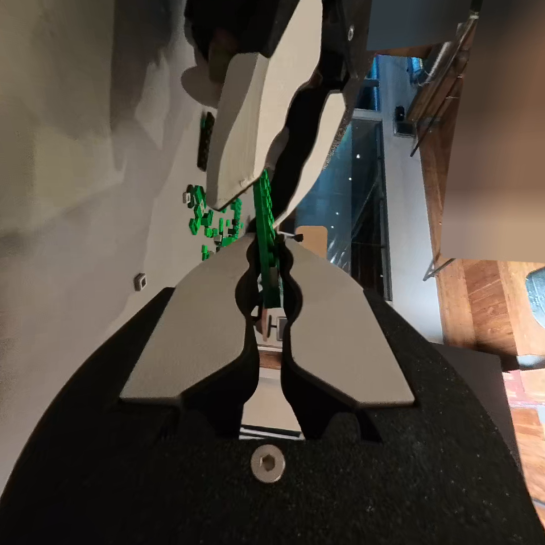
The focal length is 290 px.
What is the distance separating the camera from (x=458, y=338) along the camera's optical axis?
12.738ft

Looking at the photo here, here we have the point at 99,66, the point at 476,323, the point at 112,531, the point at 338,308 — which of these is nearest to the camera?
the point at 112,531

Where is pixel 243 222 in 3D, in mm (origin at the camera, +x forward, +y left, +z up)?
(561, 55, 100)

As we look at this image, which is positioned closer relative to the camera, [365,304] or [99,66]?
[365,304]

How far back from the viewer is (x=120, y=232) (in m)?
0.147

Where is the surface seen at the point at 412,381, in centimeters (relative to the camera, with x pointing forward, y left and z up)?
(6.8, -3.2, -2.5)

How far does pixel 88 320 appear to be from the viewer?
0.130 m

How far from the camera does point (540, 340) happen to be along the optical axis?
8.734ft

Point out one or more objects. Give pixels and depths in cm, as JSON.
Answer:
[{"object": "plate", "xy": [267, 252], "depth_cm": 11.9}]

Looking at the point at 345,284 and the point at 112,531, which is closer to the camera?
the point at 112,531

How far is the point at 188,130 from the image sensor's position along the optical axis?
0.219 meters

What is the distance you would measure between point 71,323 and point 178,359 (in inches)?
2.97

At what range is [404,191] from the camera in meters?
4.888

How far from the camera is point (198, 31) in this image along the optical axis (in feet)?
0.377

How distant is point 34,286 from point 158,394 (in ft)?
0.226

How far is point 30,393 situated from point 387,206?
521.6cm

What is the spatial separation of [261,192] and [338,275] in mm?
50

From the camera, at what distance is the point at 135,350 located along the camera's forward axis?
7.4 centimetres
